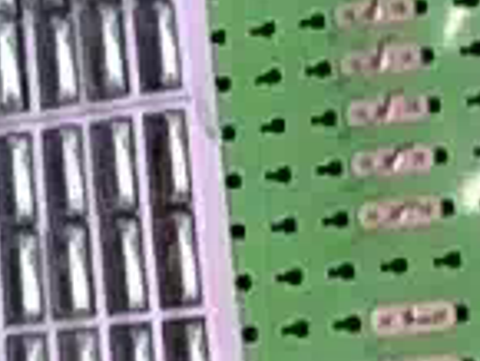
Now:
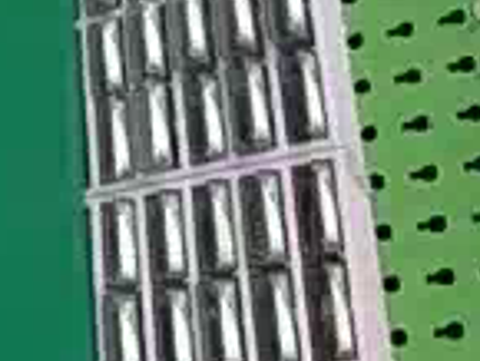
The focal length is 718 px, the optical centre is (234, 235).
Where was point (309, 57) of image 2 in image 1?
[165, 9]
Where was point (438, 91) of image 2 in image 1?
[290, 46]
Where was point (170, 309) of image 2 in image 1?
[18, 254]
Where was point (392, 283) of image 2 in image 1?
[239, 230]
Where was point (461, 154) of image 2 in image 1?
[309, 108]
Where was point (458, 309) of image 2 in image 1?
[299, 257]
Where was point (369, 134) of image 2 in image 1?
[223, 84]
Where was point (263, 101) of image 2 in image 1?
[117, 48]
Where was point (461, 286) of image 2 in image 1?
[303, 235]
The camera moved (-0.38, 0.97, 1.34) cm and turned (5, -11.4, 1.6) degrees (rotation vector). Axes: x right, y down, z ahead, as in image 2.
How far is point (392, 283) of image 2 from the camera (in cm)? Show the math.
Match in image 1: (239, 230)
Lens distortion: small
Without the rotation = (239, 230) rotated by (-5, 11.4, -1.6) degrees = (385, 291)
Disparity in y = 291 - 283 = 8 px, too small to triangulate
Estimated depth ≈ 67.7 cm
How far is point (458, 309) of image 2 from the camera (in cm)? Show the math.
Match in image 1: (299, 257)
Lens distortion: small
Without the rotation = (299, 257) rotated by (-5, 11.4, -1.6) degrees = (450, 318)
Disparity in y = 318 - 309 = 9 px, too small to triangulate
Estimated depth ≈ 64.8 cm
